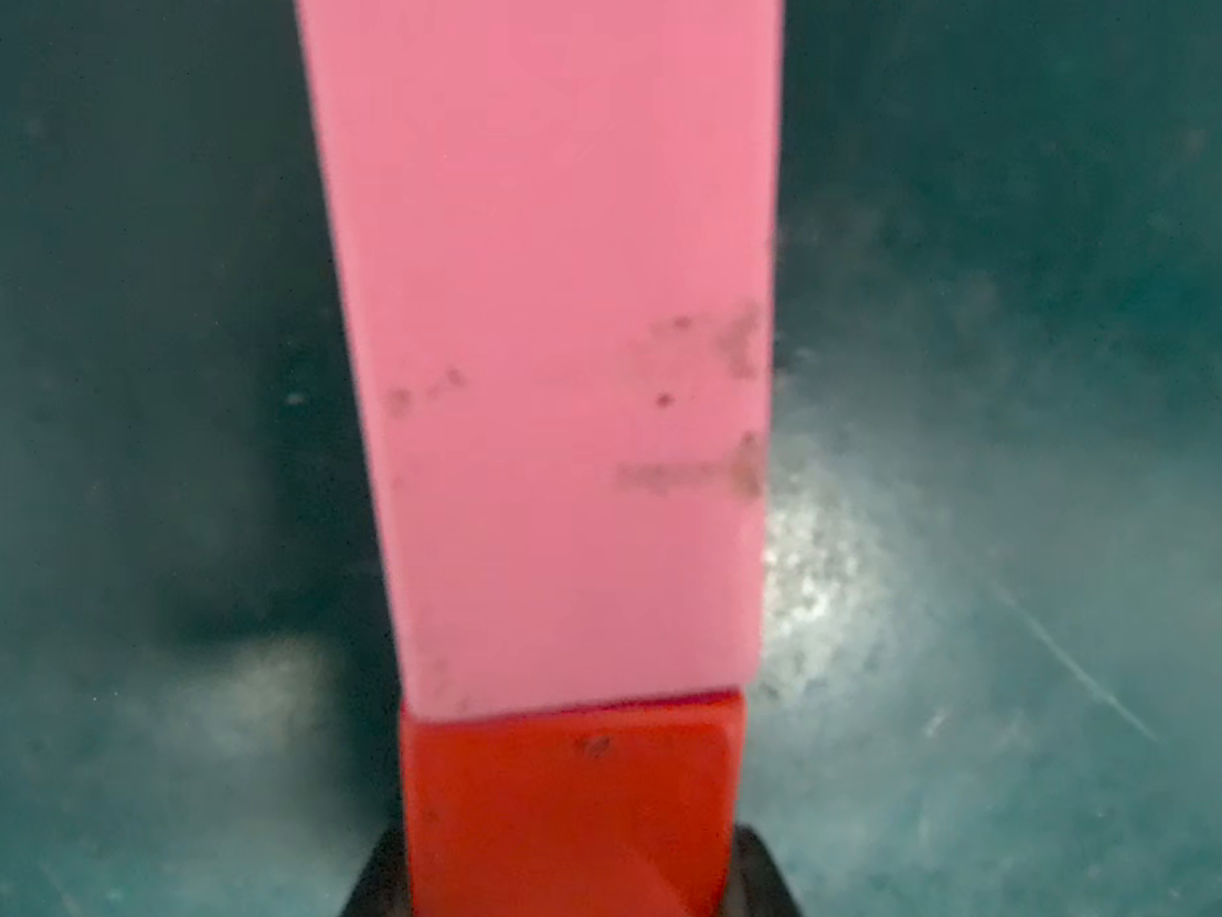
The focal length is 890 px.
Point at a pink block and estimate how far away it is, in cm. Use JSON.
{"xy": [603, 354], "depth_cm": 6.0}
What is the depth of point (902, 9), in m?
0.064
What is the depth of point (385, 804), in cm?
8.7
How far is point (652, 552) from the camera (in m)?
0.066
